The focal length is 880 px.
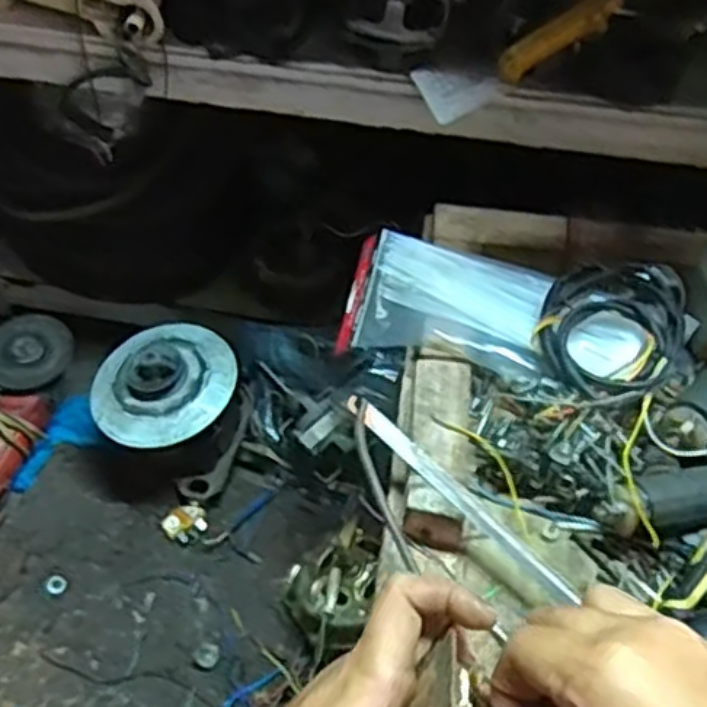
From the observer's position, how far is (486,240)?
711mm

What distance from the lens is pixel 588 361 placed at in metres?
0.61

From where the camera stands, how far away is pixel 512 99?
0.73m

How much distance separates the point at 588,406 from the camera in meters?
0.59

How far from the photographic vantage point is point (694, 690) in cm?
26.3

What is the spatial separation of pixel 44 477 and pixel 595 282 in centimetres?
63.0

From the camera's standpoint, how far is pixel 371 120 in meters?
0.76

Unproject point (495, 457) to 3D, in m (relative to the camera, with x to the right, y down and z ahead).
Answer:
(0.095, 0.070, 0.596)

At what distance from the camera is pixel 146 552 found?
2.984ft

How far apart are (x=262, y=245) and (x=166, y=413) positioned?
0.848ft

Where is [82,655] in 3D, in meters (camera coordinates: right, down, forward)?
(-0.263, 0.293, 0.842)

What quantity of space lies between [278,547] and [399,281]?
1.322 ft

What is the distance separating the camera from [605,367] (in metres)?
0.60

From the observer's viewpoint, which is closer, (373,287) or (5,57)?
(373,287)

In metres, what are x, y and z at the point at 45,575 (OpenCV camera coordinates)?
(-0.312, 0.225, 0.880)

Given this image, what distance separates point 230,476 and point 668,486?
1.705 ft

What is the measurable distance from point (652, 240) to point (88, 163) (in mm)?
597

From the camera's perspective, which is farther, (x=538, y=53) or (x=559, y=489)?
(x=538, y=53)

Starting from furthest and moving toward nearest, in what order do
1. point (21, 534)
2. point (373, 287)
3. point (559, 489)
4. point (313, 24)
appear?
point (21, 534), point (313, 24), point (373, 287), point (559, 489)

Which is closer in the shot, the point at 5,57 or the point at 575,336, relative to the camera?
the point at 575,336

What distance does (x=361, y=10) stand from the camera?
70.8 cm

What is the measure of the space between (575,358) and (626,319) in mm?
56

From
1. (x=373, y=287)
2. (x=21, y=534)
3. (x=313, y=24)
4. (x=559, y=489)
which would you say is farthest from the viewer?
(x=21, y=534)
